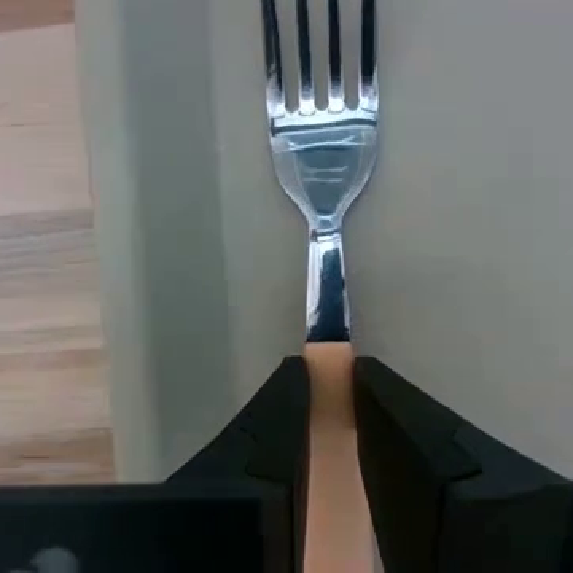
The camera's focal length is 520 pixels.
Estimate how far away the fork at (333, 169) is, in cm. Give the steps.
True size: about 2.0 cm
Edge pixels: (275, 172), (372, 168)
Size in pixels = sqrt((372 - 275)^2 + (172 - 168)^2) = 97 px
Distance = focal length * true size / size in pixels = 520 * 2.0 / 97 = 10.7 cm
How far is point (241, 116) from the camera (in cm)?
10.9
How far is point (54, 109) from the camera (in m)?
0.115
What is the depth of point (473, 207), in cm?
10.6
